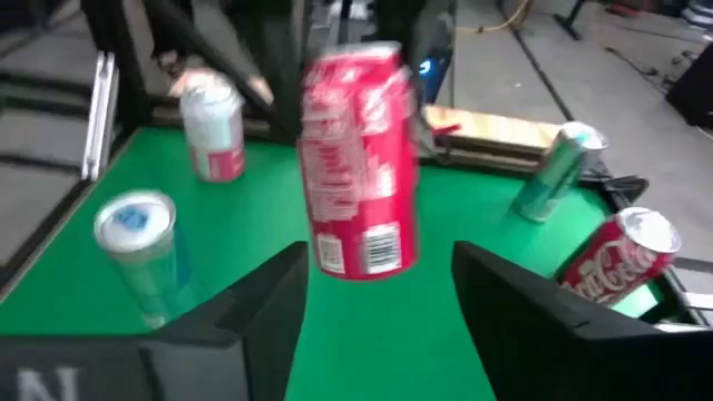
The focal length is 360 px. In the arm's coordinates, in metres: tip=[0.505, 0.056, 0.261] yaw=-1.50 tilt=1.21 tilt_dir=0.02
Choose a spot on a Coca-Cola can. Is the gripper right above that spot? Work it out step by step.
Coca-Cola can: at (625, 254)
Where the gripper would land: below the picture
Error right in the picture ≈ 0.266 m
Error up in the picture ≈ 0.147 m
Picture right, in the arm's axes = (cos(yaw), sin(yaw)) = (cos(-1.50), sin(-1.50)) = (0.071, -0.997)
Picture up, in the arm's axes = (-sin(yaw), cos(yaw)) = (0.997, 0.071)
Move = error right * picture right + error up * picture up = 0.266 * (0.071, -0.997) + 0.147 * (0.997, 0.071) = (0.165, -0.255) m
Target = tip + move = (0.505, 0.056) + (0.165, -0.255) = (0.670, -0.199) m
Distance to move = sqrt(0.165^2 + (-0.255)^2) = 0.304 m
Lined up (within 0.02 m)? 0.304 >= 0.02, so no
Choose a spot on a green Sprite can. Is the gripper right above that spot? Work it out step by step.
Green Sprite can: at (580, 143)
Where the gripper would land: below the picture
Error right in the picture ≈ 0.271 m
Error up in the picture ≈ 0.287 m
Picture right, in the arm's axes = (cos(yaw), sin(yaw)) = (cos(-1.50), sin(-1.50)) = (0.071, -0.997)
Picture up, in the arm's axes = (-sin(yaw), cos(yaw)) = (0.997, 0.071)
Move = error right * picture right + error up * picture up = 0.271 * (0.071, -0.997) + 0.287 * (0.997, 0.071) = (0.305, -0.250) m
Target = tip + move = (0.505, 0.056) + (0.305, -0.250) = (0.810, -0.194) m
Distance to move = sqrt(0.305^2 + (-0.250)^2) = 0.394 m
Lined up (within 0.02 m)? 0.394 >= 0.02, so no
